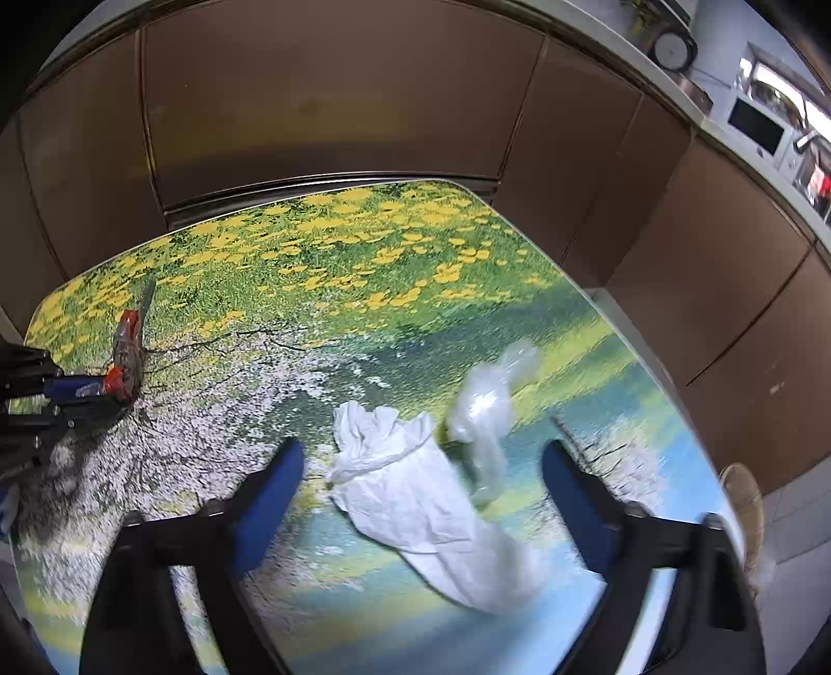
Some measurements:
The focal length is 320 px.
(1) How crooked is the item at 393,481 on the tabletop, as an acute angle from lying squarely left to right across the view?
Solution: 53°
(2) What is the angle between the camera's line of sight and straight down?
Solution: 40°
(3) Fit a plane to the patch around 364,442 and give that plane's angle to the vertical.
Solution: 68°
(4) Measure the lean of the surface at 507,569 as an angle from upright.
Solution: 89°
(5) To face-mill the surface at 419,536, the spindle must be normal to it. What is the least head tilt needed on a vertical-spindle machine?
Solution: 31°
